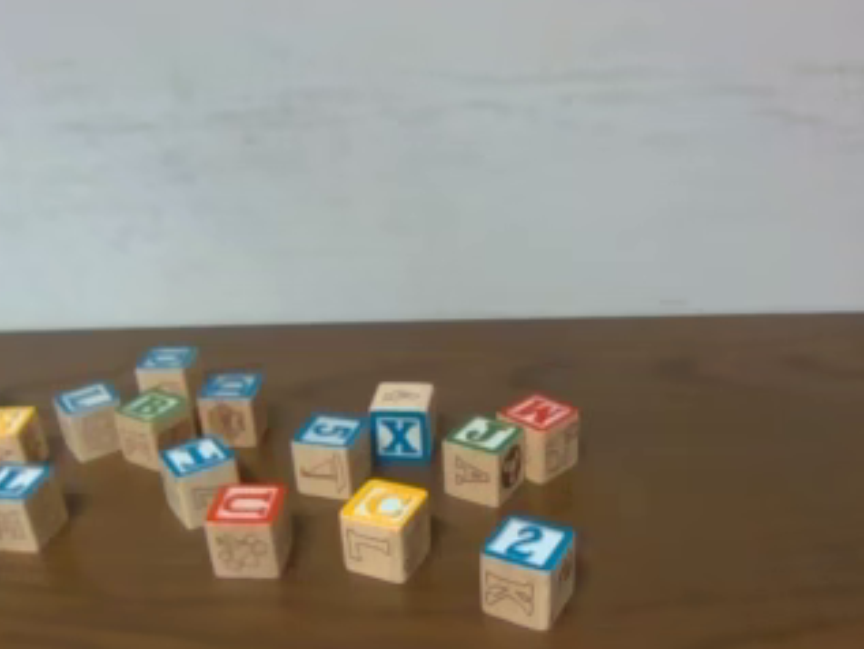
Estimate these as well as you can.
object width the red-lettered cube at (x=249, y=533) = 1.4 in
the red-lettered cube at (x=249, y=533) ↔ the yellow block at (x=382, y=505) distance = 2.3 in
